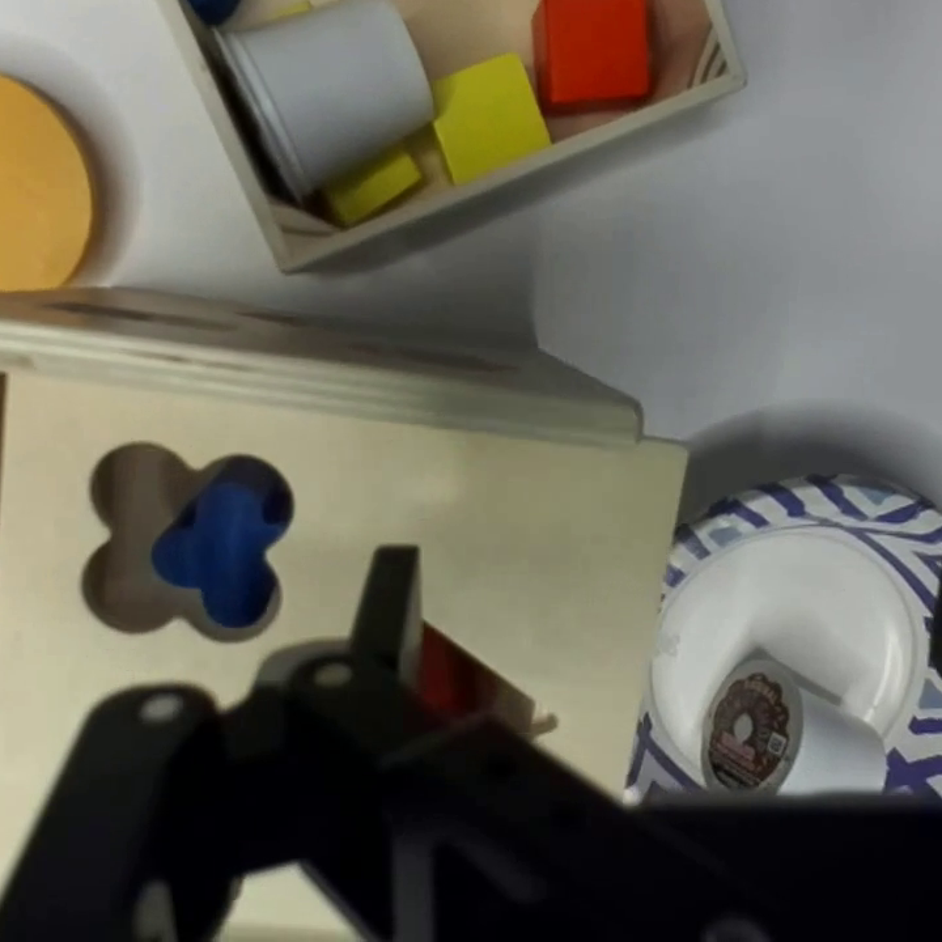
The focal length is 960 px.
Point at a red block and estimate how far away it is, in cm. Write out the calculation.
Position in the image: (594, 69)
Edge pixels: (536, 57), (651, 53)
Size in pixels = √((651 - 536)² + (57 - 53)²) = 115 px
Real size ≈ 3.2 cm
Distance from the camera = focal length · real size / size in pixels = 960 · 3.2 / 115 = 26.7 cm
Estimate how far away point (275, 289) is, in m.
0.302
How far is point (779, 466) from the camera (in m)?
0.336
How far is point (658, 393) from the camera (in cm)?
32.5
